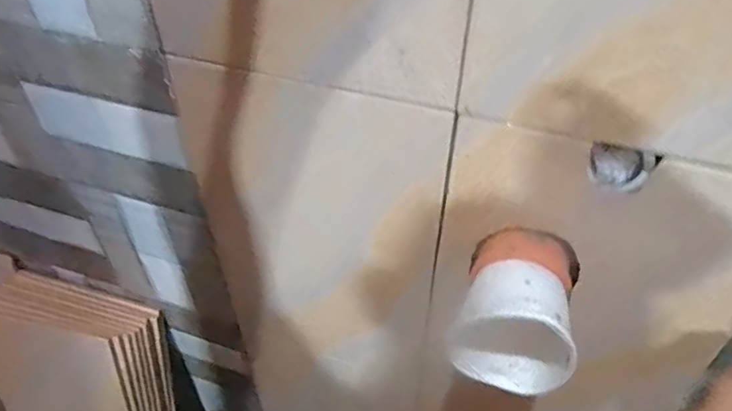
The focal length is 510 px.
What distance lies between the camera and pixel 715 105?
23.6 centimetres

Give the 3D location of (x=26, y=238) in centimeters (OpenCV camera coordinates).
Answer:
(-39.9, 4.0, 62.3)

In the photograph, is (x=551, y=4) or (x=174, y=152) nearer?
(x=551, y=4)

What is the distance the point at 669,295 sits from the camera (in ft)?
1.03

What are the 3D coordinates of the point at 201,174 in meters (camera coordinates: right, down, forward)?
(-0.128, -0.024, 0.407)

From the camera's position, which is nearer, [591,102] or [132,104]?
[591,102]

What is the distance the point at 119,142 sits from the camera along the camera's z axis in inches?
16.53

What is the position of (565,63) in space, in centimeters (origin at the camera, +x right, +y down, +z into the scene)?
(10.0, -7.0, 25.1)

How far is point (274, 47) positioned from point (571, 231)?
0.21 metres

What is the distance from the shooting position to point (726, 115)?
237 mm

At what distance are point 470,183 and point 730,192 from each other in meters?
0.14

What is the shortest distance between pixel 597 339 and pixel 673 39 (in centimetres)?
21.2

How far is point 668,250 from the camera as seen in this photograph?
295 mm

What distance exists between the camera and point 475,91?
28.0 cm

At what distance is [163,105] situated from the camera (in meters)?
0.38

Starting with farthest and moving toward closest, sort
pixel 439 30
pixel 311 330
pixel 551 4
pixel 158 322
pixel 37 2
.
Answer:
pixel 158 322
pixel 311 330
pixel 37 2
pixel 439 30
pixel 551 4

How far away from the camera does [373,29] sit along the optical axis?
10.99 inches

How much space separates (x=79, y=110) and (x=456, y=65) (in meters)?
0.30

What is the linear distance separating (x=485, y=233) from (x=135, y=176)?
0.30 m

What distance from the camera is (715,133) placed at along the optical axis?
24.4 cm

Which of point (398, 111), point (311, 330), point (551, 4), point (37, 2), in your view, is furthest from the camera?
point (311, 330)

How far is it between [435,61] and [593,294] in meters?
0.19

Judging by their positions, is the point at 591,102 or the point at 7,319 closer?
the point at 591,102
